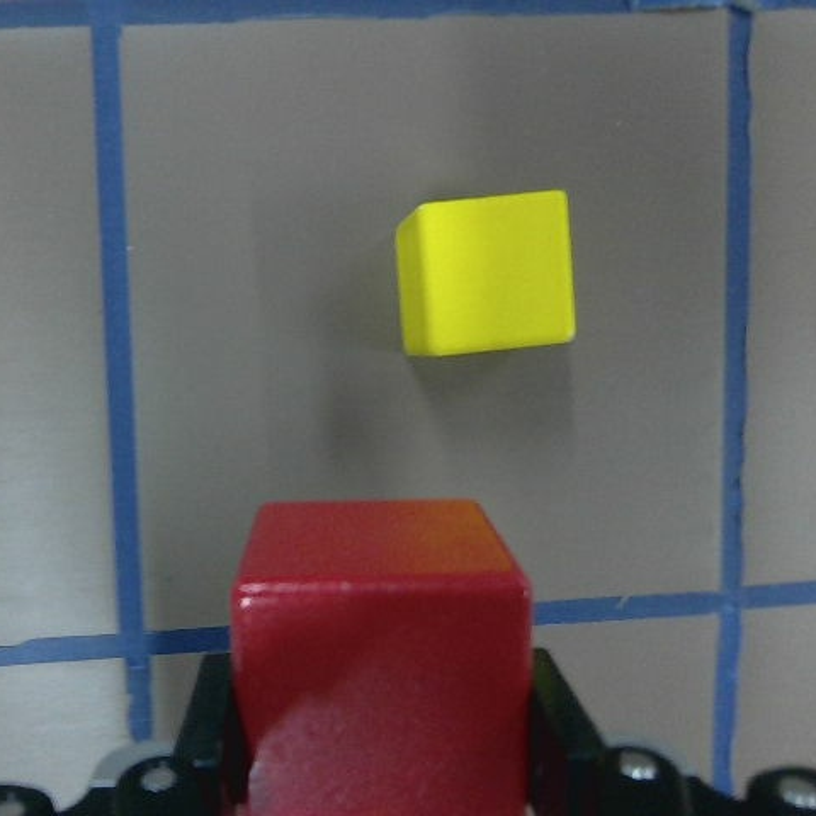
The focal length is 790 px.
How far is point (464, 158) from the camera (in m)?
0.301
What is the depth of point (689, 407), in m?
0.315
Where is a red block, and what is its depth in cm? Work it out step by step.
Position in the image: (383, 612)
Edge pixels: (233, 657), (529, 657)
Size in pixels = 529 − 233 = 296 px
Actual size ≈ 5.0 cm
Distance = focal length × actual size / size in pixels = 790 × 5.0 / 296 = 13.3 cm
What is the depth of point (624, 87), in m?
0.303
